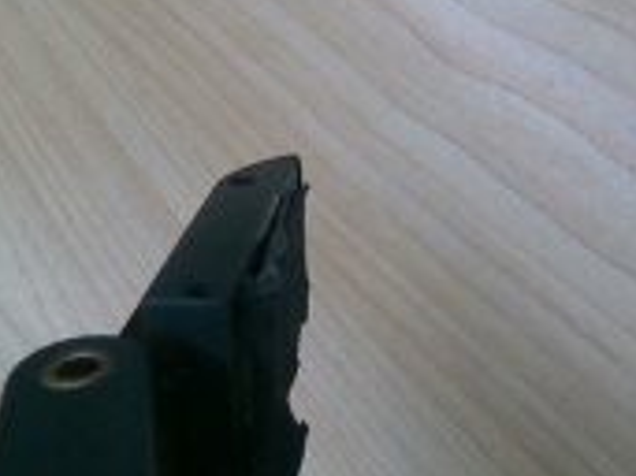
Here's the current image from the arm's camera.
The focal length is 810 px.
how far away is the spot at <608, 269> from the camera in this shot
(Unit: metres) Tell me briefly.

Roughly 0.157 m from the viewpoint.

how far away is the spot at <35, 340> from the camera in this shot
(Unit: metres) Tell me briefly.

Somewhere near 0.186 m.

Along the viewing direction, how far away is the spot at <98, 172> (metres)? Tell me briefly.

The camera is 0.198 m from the spot at <98, 172>.

